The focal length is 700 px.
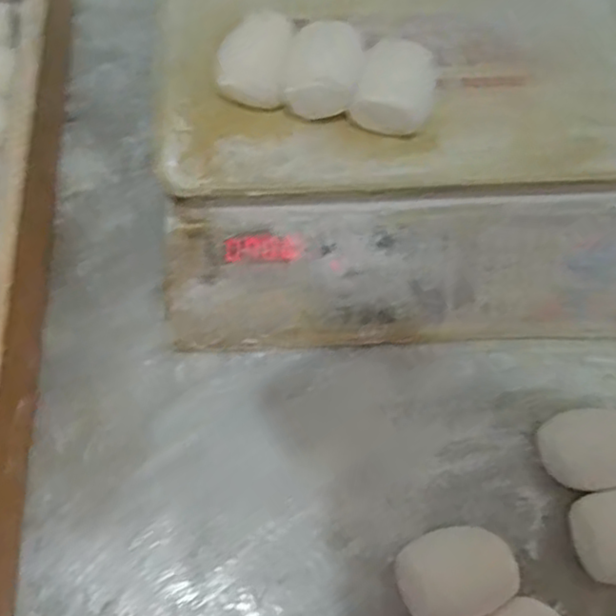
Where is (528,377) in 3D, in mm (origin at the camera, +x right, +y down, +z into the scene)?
(153, 48, 508)

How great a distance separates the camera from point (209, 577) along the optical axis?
0.446 meters

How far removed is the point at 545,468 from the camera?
0.485 m

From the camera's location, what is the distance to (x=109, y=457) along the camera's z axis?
1.543 ft

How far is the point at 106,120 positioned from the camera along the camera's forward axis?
57.0cm

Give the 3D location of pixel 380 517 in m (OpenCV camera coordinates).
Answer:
(0.046, 0.136, 0.466)

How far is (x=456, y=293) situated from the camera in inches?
19.57

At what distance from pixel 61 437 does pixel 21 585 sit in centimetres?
9.5

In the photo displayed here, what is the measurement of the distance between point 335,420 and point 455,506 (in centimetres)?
9.5

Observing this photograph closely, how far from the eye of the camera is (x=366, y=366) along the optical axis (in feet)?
1.644

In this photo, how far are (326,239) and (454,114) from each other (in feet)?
0.393

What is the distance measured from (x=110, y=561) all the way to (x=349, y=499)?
160mm

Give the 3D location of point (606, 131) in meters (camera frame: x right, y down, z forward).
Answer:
(0.197, -0.117, 0.479)

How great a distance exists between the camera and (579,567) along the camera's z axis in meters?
0.459

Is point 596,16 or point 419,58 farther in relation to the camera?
point 596,16

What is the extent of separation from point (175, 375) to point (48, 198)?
0.170 meters

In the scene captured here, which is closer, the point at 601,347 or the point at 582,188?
the point at 582,188

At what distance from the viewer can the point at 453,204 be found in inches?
18.53

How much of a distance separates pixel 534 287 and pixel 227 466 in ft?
0.803

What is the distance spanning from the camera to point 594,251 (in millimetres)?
492

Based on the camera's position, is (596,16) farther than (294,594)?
Yes
